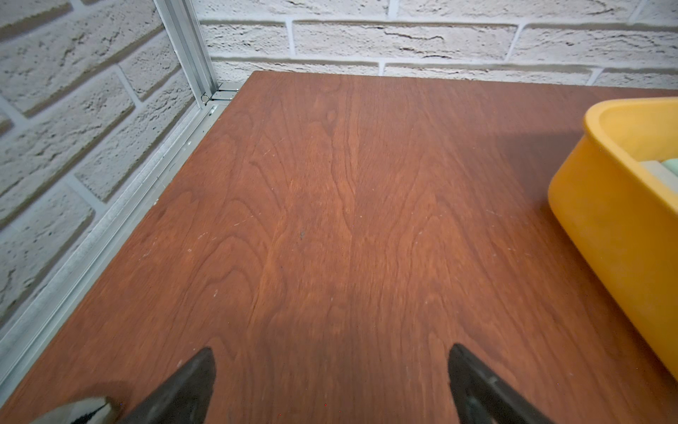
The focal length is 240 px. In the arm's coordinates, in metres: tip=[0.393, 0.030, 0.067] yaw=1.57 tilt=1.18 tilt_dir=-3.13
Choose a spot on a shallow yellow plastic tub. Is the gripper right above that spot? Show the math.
Shallow yellow plastic tub: at (615, 209)
Where the gripper would land: (338, 374)
Offset right in the picture ≈ 0.173 m
Offset up in the picture ≈ 0.074 m
Picture right, in the arm's axes = (cos(yaw), sin(yaw)) = (cos(1.57), sin(1.57)) = (0.001, 1.000)
Picture up, in the arm's axes = (-sin(yaw), cos(yaw)) = (-1.000, 0.001)
Move = offset right × picture right + offset up × picture up = 0.173 × (0.001, 1.000) + 0.074 × (-1.000, 0.001) = (-0.074, 0.173) m
New position = tip + move = (0.393, 0.030) + (-0.074, 0.173) = (0.319, 0.203) m
Distance to move = √((-0.074)² + 0.173²) = 0.188 m
Lined up (within 0.02 m)? 0.188 ≥ 0.02, so no
